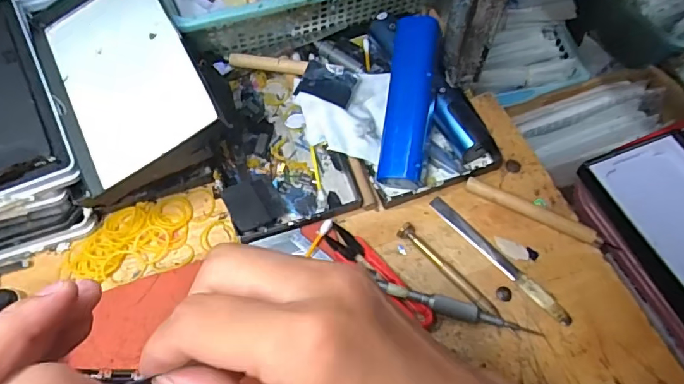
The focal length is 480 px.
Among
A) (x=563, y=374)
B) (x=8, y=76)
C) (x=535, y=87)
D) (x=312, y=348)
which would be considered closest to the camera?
(x=312, y=348)

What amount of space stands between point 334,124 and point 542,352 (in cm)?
22.4

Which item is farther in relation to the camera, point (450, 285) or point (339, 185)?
point (339, 185)

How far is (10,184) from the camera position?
1.043 ft

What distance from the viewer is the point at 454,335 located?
334 millimetres

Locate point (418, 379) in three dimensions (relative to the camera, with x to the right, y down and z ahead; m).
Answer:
(0.026, 0.063, 0.162)

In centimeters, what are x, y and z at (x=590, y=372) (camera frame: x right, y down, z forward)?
(16.4, 11.9, 31.7)

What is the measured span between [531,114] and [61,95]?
0.441 metres

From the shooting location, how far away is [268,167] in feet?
1.294

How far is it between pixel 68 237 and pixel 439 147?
297mm

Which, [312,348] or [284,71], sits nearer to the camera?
[312,348]

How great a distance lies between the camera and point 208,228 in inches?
14.85

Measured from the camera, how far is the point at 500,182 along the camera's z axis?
38.8cm

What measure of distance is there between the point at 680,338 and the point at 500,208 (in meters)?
0.162

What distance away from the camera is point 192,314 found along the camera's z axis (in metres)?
0.160

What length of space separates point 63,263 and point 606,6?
0.619 m

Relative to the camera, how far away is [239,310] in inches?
6.15

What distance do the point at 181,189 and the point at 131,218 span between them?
4.4 centimetres

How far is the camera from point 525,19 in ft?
1.866

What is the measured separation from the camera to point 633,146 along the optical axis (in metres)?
0.410

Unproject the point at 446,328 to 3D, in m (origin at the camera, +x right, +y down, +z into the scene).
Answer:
(0.073, 0.095, 0.336)

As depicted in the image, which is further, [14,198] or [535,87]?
[535,87]

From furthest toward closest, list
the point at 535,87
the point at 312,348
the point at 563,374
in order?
the point at 535,87
the point at 563,374
the point at 312,348
